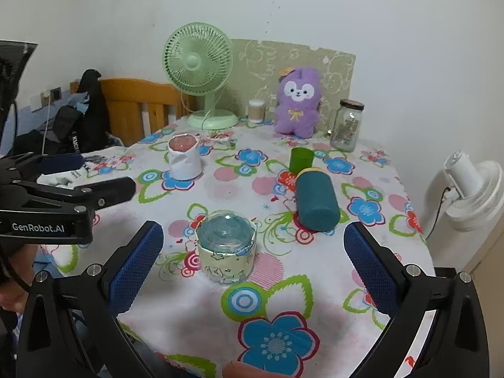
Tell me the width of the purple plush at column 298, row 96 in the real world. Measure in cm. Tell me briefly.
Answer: Just about 12.7 cm.
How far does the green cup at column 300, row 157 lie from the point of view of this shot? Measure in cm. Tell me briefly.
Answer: Somewhere near 44.2 cm.
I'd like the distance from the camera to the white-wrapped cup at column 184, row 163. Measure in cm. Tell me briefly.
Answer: Maybe 39.3 cm.
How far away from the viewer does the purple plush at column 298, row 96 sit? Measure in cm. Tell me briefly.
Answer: 61.8 cm from the camera.
